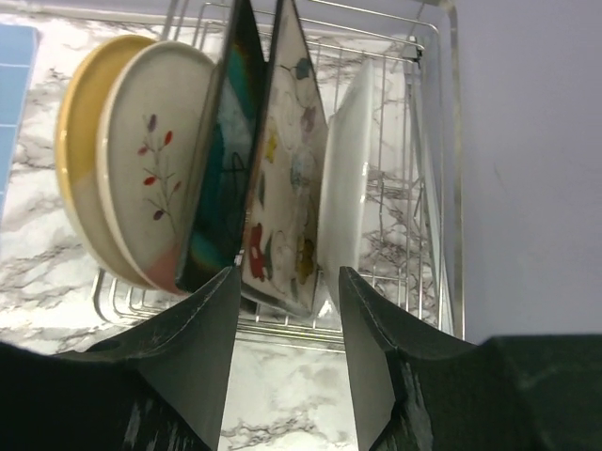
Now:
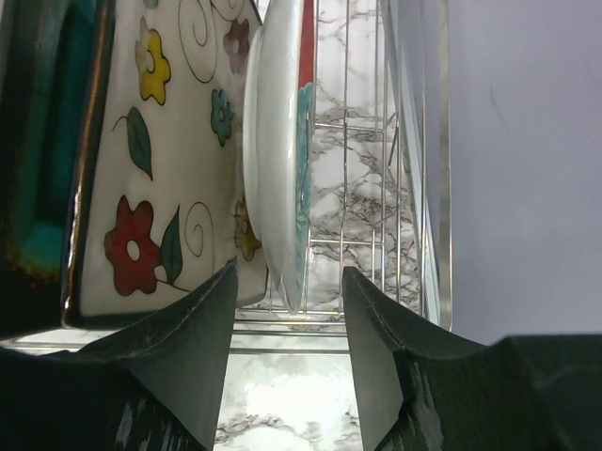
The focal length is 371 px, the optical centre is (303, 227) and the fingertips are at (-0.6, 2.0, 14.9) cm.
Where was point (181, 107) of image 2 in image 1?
[278, 165]
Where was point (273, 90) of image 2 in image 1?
[349, 158]
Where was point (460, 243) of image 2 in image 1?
[471, 288]
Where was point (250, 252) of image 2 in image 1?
[303, 277]
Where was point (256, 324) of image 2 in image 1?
[300, 340]
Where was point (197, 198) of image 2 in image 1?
[280, 228]
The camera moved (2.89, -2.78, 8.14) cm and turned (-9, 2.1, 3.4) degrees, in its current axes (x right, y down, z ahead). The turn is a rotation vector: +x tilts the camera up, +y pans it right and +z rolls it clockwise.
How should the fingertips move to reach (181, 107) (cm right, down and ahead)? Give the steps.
In image 1: (278, 165)
Lens distortion: small
Without the rotation = (278, 165) rotated by (9, -2.1, -3.4) degrees = (257, 105)
Parallax in x = 257 − 181 = 76 px
Pixels from centre = 257 − 303 = -46 px
Depth = (focal length × move right − pixels from centre × move ahead) ÷ parallax = (371 × 2.89 − (-46) × 8.14) ÷ 76 = (1072.19 − (-374.44)) ÷ 76 = 1446.63 ÷ 76 = 19.0 cm
Right of the camera = (x − centre x) × depth ÷ focal length = (181 − 303) × 19.0 ÷ 371 = -6.2 cm
Down from the camera = (y − centre y) × depth ÷ focal length = (107 − 227) × 19.0 ÷ 371 = -6.1 cm
From the fingertips = (right, down, depth) − fingertips = (-6.2, -6.1, 19.0) − (-0.6, 2.0, 14.9) = (-5.6, -8.1, 4.1) cm
Between the fingers? no
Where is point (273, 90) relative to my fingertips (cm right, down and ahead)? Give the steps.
In image 1: (349, 158)
Lens distortion: small
Without the rotation = (349, 158) rotated by (9, -2.1, -3.4) degrees = (331, 93)
Parallax in x = 331 − 273 = 58 px
Pixels from centre = 331 − 303 = 28 px
Depth = (focal length × move right − pixels from centre × move ahead) ÷ parallax = (371 × 2.89 − 28 × 8.14) ÷ 58 = (1072.19 − 227.92) ÷ 58 = 844.27 ÷ 58 = 14.6 cm
Right of the camera = (x − centre x) × depth ÷ focal length = (273 − 303) × 14.6 ÷ 371 = -1.2 cm
Down from the camera = (y − centre y) × depth ÷ focal length = (90 − 227) × 14.6 ÷ 371 = -5.4 cm
From the fingertips = (right, down, depth) − fingertips = (-1.2, -5.4, 14.6) − (-0.6, 2.0, 14.9) = (-0.6, -7.4, -0.3) cm
Between the fingers? no
